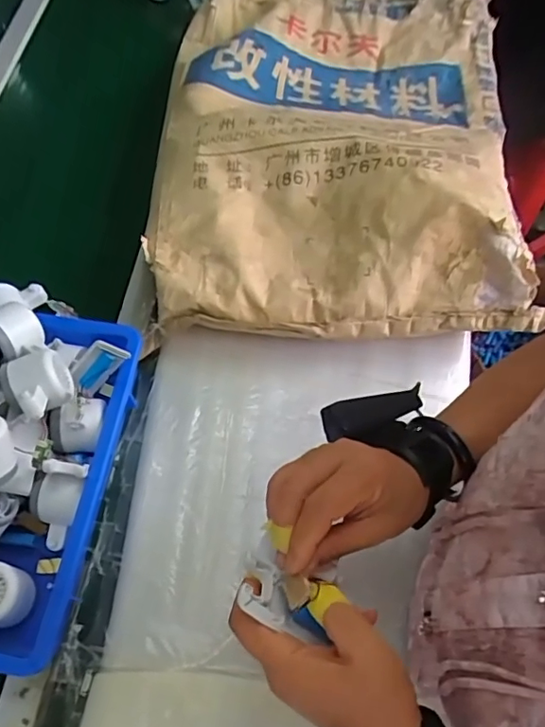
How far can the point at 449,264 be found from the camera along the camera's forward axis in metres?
0.635

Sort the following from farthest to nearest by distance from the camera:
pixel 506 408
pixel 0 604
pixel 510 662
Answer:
1. pixel 0 604
2. pixel 506 408
3. pixel 510 662

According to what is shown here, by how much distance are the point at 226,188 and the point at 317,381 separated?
0.257m

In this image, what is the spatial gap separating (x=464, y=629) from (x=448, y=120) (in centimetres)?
76.0

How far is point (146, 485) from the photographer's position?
0.588m

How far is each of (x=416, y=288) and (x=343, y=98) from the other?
0.400 m

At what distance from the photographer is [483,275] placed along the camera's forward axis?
0.631m

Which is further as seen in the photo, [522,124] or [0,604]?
[522,124]

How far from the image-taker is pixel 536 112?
1209mm

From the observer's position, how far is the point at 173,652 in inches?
19.58

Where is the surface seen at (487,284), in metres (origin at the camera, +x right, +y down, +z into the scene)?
(0.240, -0.084, 0.631)

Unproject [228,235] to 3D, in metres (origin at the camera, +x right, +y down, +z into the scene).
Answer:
(-0.053, -0.146, 0.658)

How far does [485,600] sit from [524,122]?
1.182 metres

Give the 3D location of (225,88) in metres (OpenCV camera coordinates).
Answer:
(-0.069, -0.380, 0.817)

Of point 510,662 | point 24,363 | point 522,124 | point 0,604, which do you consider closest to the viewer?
point 510,662

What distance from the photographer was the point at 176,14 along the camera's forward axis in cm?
106.0

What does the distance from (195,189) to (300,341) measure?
224 mm

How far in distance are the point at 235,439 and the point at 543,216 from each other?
149.6 centimetres

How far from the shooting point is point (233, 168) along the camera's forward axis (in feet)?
2.292

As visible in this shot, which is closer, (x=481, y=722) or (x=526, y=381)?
(x=481, y=722)

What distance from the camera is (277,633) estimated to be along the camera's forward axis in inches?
11.62

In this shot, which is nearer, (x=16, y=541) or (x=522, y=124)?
(x=16, y=541)

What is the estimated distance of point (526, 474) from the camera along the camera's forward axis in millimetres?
304
